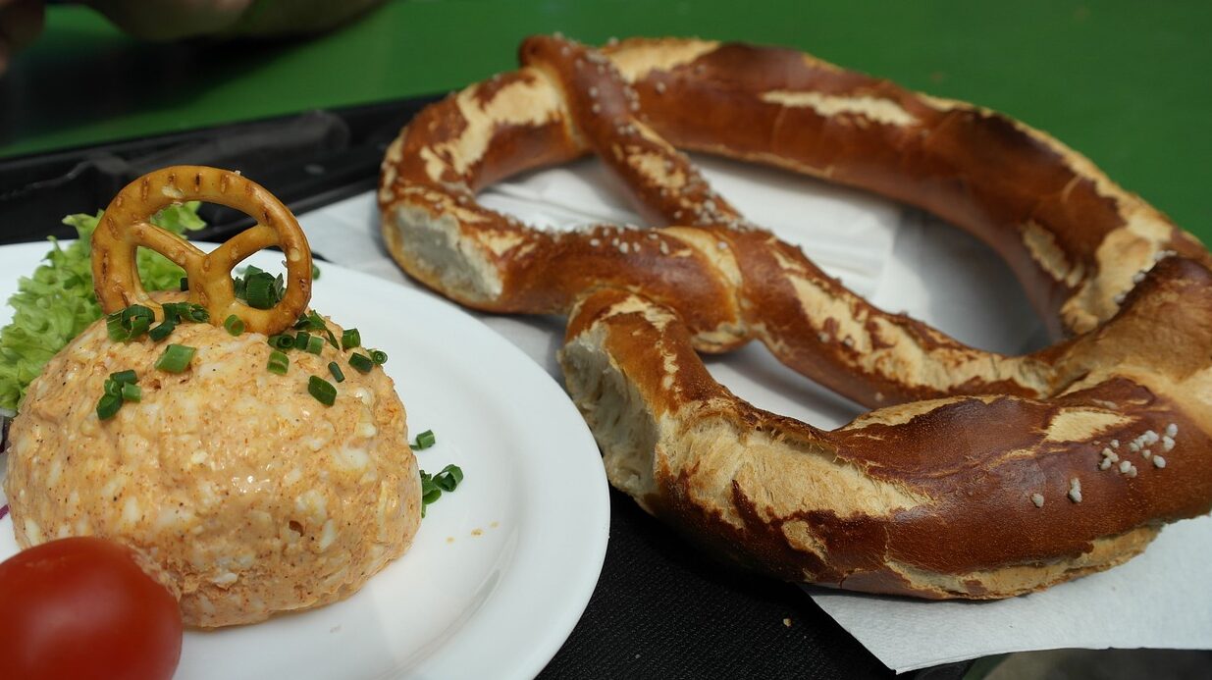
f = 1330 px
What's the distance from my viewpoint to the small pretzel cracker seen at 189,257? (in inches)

Its depth is about 11.2 in.

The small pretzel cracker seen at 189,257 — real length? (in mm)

46 mm.

